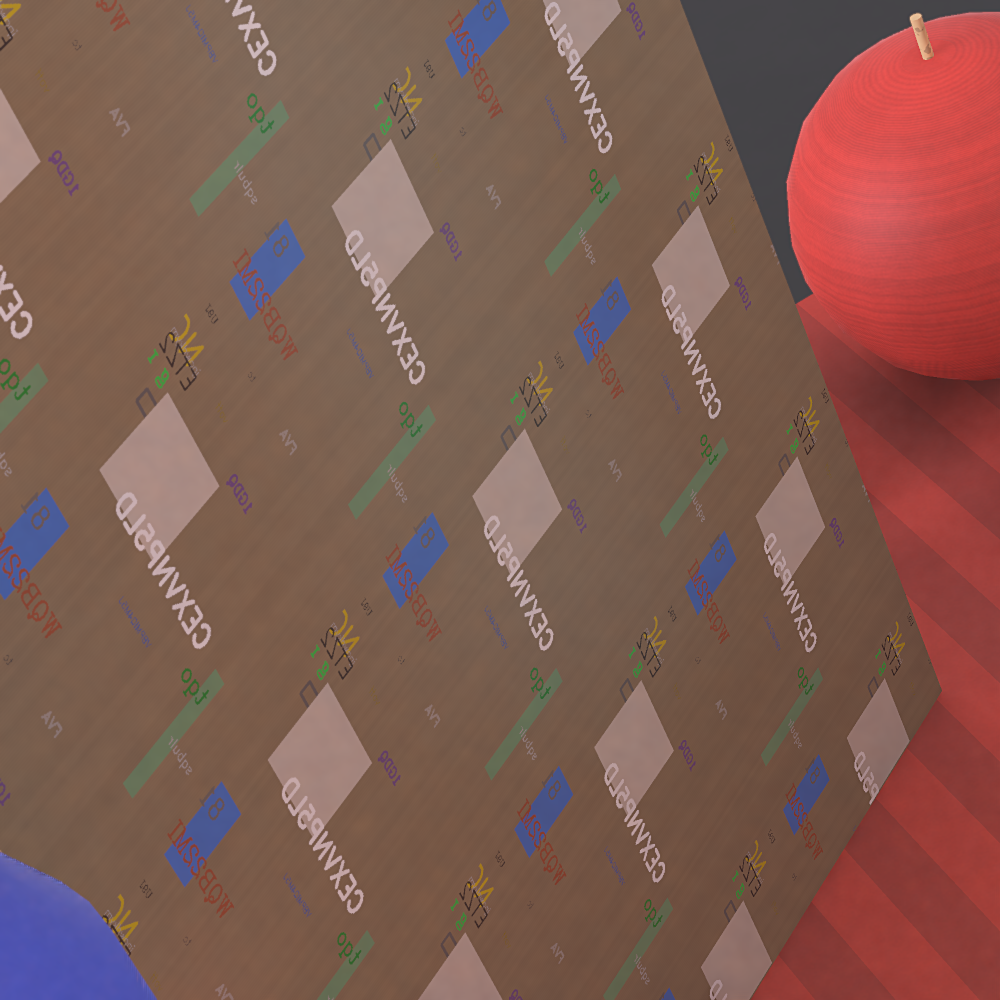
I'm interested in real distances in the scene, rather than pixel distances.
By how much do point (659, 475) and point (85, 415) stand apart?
13.8 cm

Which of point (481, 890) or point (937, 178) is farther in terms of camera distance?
point (937, 178)

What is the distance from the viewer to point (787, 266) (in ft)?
7.170

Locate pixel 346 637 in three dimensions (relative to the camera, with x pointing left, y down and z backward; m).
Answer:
(0.023, 0.021, -0.457)

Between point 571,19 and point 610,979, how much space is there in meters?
0.166

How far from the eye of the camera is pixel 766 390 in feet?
1.774

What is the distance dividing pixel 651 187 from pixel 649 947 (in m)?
0.135

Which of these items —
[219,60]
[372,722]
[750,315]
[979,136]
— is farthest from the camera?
[979,136]

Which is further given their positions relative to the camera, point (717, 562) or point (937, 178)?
point (937, 178)

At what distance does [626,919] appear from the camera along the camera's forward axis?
20.67 inches

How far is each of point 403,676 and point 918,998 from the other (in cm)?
13.6

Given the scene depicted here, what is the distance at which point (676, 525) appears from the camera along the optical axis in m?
0.523

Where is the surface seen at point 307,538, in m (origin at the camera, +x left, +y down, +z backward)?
(0.029, 0.006, -0.447)

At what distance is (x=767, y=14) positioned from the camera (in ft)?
8.092

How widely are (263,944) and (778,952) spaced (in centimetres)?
14.7

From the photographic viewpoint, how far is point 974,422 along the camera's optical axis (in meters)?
0.665

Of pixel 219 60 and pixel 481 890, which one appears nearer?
pixel 219 60

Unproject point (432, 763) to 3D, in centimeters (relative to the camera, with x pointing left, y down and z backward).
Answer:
(1.1, 4.2, -47.7)

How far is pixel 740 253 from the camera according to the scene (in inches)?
20.83

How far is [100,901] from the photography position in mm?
422

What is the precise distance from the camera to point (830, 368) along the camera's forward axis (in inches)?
27.53

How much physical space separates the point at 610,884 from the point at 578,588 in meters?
0.055

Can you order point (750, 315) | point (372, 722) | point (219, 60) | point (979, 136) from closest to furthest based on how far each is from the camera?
1. point (219, 60)
2. point (372, 722)
3. point (750, 315)
4. point (979, 136)
